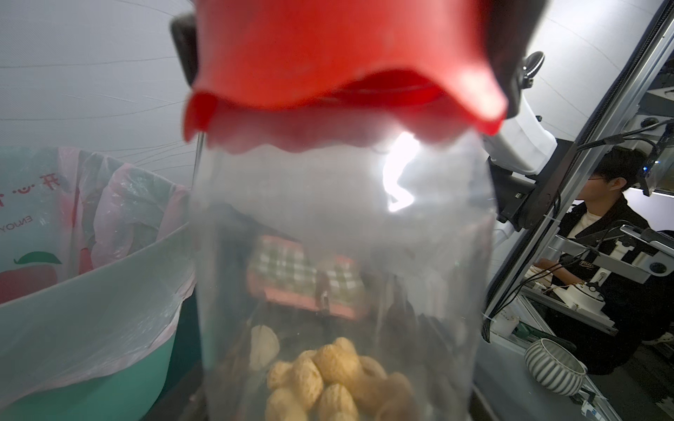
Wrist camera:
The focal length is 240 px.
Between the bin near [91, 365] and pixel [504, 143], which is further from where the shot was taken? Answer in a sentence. In this photo, of pixel [504, 143] and the bin near [91, 365], the more distant one is pixel [504, 143].
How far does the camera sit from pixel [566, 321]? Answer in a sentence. In camera coordinates, pixel [566, 321] has a depth of 96.5 centimetres.
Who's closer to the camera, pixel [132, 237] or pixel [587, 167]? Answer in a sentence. Measured from the camera, the closer of pixel [132, 237] and pixel [587, 167] is pixel [132, 237].
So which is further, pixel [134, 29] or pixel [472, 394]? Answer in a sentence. From the camera's viewpoint, the farther of pixel [134, 29] and pixel [472, 394] is pixel [134, 29].
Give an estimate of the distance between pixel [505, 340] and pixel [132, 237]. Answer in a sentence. The distance from pixel [505, 340] to pixel [132, 237] is 88.5 centimetres.
